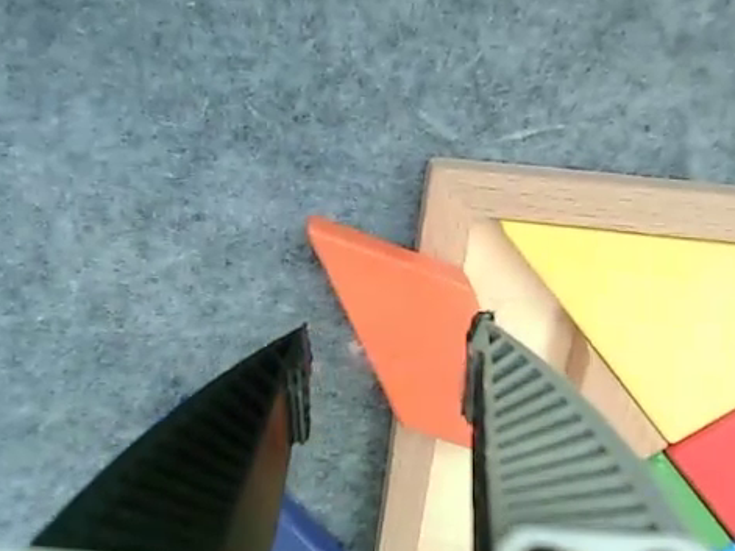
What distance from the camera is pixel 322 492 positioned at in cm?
18.3

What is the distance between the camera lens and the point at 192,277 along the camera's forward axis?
15.7 centimetres

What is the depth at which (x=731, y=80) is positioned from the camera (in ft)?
0.46

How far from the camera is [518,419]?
0.331 feet

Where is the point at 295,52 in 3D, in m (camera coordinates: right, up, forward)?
(-0.014, 0.044, 0.137)

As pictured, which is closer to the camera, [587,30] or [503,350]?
[503,350]

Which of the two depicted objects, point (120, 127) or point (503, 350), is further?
point (120, 127)

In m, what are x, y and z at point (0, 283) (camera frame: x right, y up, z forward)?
(-0.083, -0.002, 0.157)

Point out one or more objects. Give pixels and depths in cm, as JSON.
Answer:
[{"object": "large yellow triangle", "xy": [670, 319], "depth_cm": 15.2}, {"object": "orange parallelogram", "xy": [412, 323], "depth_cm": 15.2}]

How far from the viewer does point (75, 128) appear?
14.2 cm

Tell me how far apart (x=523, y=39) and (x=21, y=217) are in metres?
0.11

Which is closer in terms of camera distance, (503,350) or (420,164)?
(503,350)

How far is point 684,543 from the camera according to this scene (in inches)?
3.14

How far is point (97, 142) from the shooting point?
5.66 inches

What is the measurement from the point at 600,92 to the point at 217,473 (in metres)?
0.10

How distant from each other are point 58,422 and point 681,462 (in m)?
0.15

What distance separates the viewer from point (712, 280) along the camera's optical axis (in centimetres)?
14.9

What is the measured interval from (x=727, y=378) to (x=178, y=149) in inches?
5.04
